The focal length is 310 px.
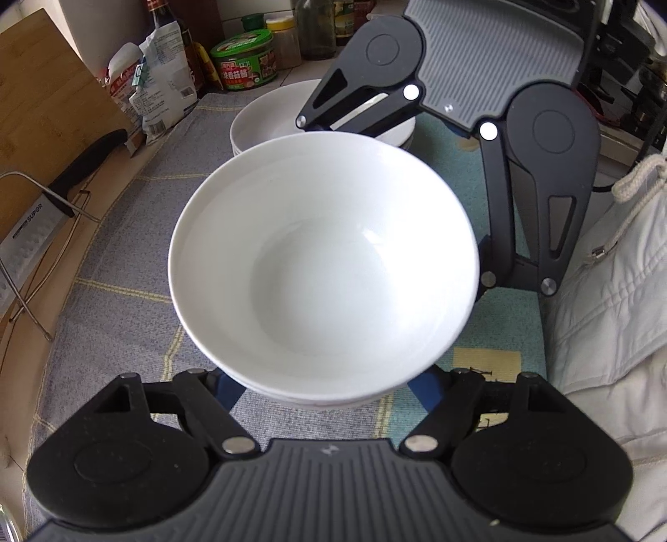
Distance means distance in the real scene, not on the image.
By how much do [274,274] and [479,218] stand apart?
20.0cm

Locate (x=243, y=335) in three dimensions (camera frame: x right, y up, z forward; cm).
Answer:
(-3.3, -2.2, 11.5)

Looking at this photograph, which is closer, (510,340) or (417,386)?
(417,386)

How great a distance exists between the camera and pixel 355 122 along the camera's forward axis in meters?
0.140

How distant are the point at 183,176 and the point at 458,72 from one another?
30.5 centimetres

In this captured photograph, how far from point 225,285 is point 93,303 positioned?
218mm

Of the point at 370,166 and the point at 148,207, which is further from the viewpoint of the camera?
the point at 148,207

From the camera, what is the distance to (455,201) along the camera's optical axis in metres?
0.107

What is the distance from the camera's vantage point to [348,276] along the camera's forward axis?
0.462ft

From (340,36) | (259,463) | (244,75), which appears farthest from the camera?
(340,36)

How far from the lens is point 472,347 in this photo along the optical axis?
0.196 metres

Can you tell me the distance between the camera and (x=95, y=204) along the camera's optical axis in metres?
0.315

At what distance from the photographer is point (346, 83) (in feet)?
0.465

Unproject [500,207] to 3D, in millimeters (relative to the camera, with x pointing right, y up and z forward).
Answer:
(68, 29, 110)

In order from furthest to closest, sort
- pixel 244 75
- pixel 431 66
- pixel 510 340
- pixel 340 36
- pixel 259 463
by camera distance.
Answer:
pixel 340 36 → pixel 244 75 → pixel 510 340 → pixel 431 66 → pixel 259 463

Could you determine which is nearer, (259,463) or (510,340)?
(259,463)

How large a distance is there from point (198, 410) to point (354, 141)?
11.6cm

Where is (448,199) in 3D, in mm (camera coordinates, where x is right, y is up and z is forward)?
(45, 30, 109)

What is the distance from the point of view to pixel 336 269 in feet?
0.467

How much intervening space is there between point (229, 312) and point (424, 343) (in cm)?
7.3

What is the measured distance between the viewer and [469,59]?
96 millimetres

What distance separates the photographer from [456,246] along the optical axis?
10.7cm

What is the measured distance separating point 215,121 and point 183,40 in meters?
0.163
